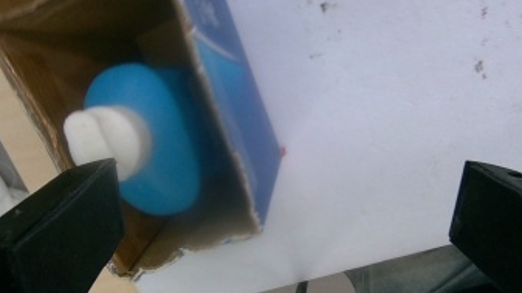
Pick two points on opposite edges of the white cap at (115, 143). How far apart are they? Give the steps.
Actual size ≈ 3.4 cm
Edges: (68, 143), (151, 143)
Apparent size = 151 − 68 = 83 px
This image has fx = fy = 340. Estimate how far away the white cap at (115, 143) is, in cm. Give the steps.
Depth = focal length × actual size ÷ apparent size = 340 × 3.4 ÷ 83 = 13.9 cm
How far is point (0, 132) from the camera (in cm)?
38.9
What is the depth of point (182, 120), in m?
0.17
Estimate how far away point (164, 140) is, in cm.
16.2
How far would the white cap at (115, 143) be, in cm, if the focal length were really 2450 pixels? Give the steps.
Depth = focal length × actual size ÷ apparent size = 2450 × 3.4 ÷ 83 = 100.4 cm
